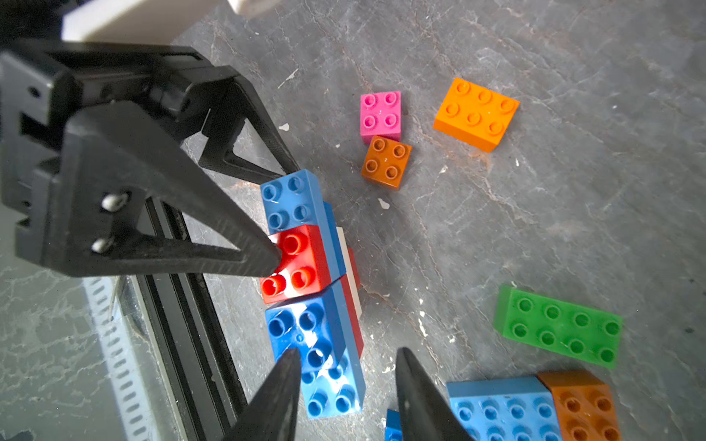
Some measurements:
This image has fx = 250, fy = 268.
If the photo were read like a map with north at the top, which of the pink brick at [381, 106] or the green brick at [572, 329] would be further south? the green brick
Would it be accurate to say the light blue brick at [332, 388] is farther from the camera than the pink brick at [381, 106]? no
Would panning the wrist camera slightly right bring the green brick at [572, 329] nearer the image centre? yes
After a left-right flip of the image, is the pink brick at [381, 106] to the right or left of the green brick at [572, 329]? right
